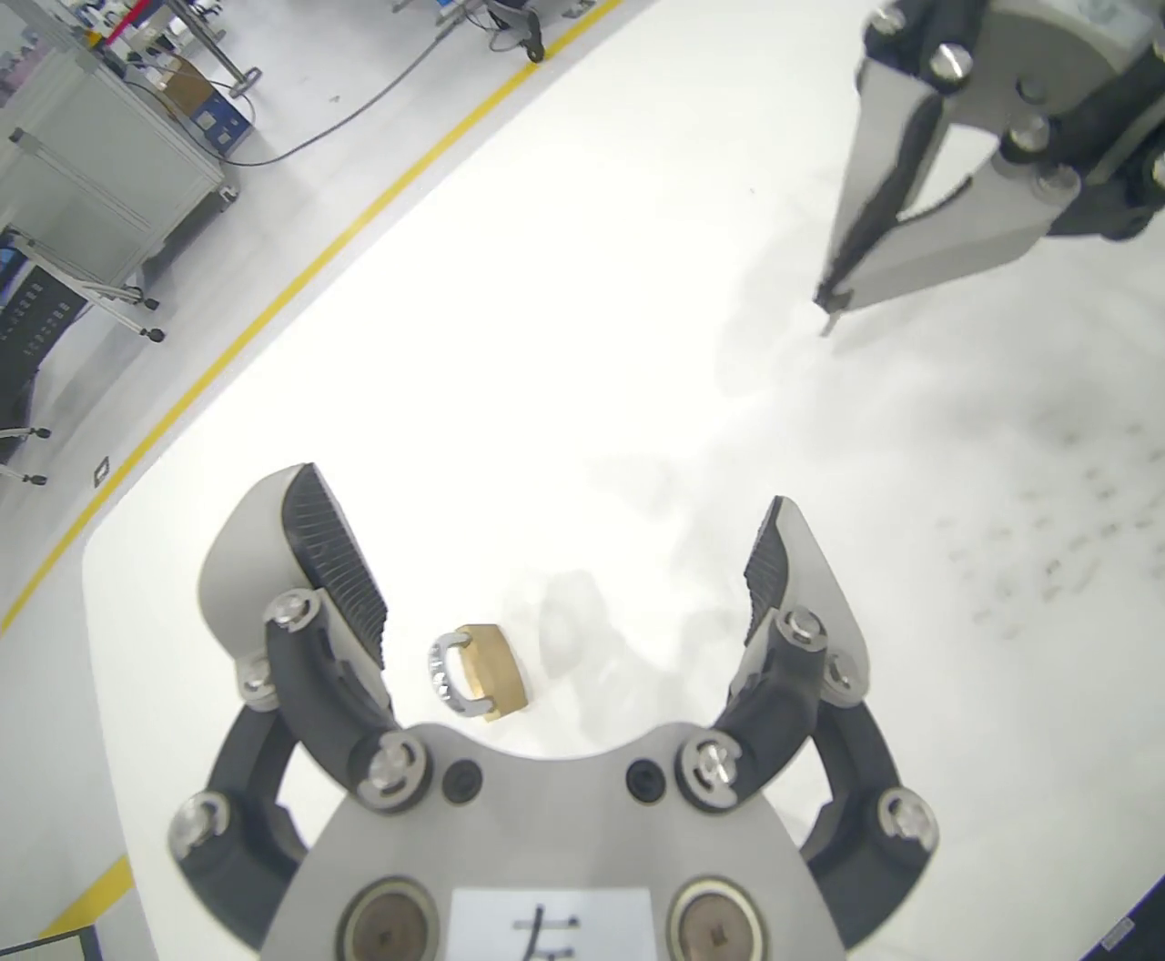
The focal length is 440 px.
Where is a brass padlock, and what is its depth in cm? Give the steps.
Position in the image: (487, 659)
Endpoints: (457, 629), (492, 719)
Apparent size = √((492 − 457)² + (719 − 629)²) = 97 px
Physical size ≈ 4.3 cm
Distance = focal length × physical size ÷ apparent size = 440 × 4.3 ÷ 97 = 19.5 cm
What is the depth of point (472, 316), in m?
0.32
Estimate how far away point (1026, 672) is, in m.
0.16
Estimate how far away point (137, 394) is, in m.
2.02
